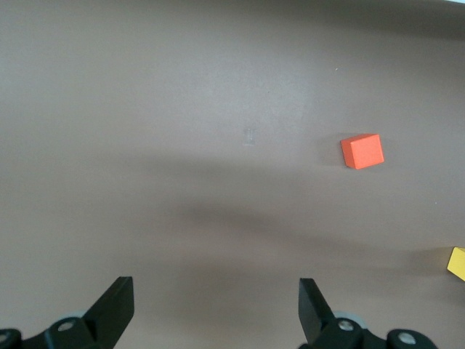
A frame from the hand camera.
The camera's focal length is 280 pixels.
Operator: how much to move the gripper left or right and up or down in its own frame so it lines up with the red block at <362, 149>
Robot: 225 mm right; 82 mm up.
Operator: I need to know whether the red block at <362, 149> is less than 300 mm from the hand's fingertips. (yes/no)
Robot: No.
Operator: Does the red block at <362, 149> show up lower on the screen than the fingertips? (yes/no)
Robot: No.
